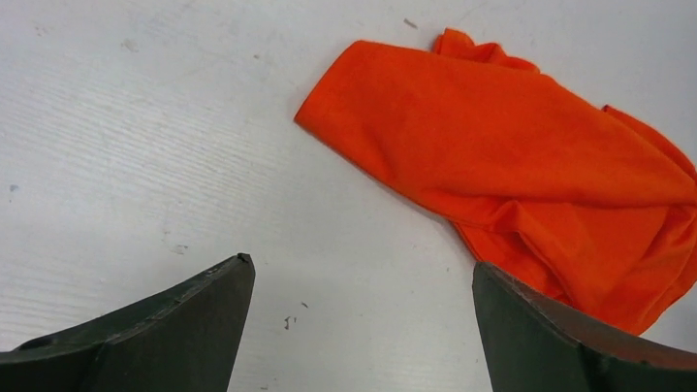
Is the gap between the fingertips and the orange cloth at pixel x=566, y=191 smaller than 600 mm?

yes

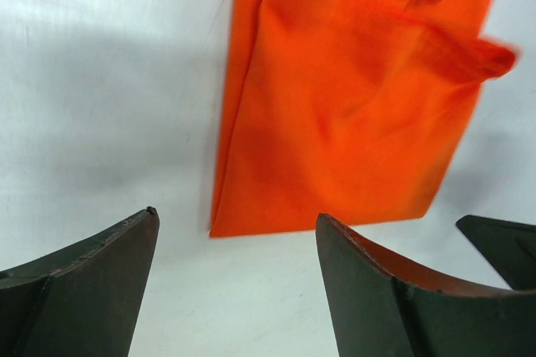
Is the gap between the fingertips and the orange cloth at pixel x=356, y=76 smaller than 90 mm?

no

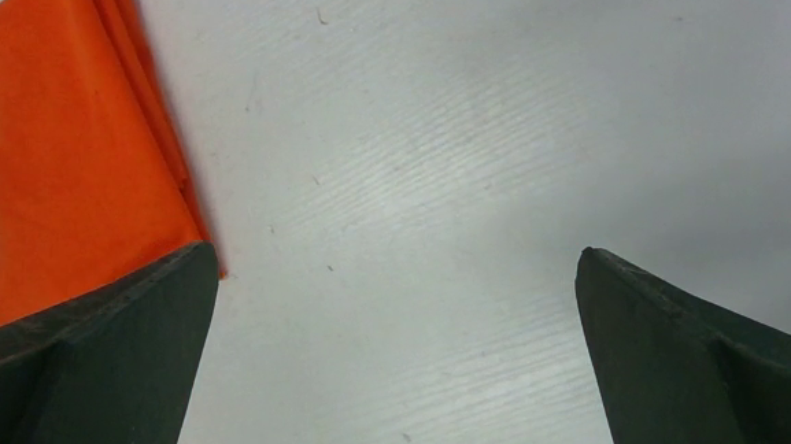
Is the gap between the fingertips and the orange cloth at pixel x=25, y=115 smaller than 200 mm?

no

